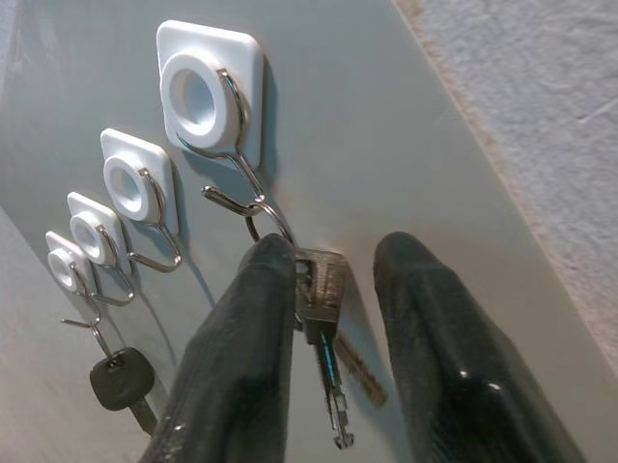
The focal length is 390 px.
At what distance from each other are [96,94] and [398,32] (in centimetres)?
13.2

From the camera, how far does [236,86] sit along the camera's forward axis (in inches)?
4.35

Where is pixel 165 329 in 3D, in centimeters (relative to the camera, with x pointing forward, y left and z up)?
(21.1, 7.8, -5.5)

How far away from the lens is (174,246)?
0.169 meters

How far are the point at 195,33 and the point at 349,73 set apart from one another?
0.049 m

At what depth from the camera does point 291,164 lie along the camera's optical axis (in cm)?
11.3

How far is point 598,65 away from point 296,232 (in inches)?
3.22

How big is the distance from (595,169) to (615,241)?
0.015 meters

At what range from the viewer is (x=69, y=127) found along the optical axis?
0.603ft

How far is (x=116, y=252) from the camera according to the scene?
0.200 m

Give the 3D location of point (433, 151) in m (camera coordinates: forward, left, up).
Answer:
(0.089, -0.028, 0.017)

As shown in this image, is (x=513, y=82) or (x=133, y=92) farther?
(x=133, y=92)

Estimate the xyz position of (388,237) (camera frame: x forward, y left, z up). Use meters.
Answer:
(0.096, -0.020, -0.002)

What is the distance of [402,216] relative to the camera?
98mm

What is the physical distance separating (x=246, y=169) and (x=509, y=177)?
2.88 inches

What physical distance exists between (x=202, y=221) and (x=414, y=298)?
9.5 centimetres

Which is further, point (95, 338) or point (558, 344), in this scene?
point (95, 338)

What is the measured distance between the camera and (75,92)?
16.8 cm

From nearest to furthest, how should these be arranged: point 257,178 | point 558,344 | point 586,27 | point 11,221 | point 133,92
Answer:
1. point 586,27
2. point 558,344
3. point 257,178
4. point 133,92
5. point 11,221

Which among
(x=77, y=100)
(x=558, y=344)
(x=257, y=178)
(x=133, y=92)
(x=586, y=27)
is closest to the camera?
(x=586, y=27)

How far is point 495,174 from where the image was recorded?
84 mm

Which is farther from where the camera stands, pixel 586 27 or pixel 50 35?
pixel 50 35

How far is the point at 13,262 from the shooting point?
1.059ft
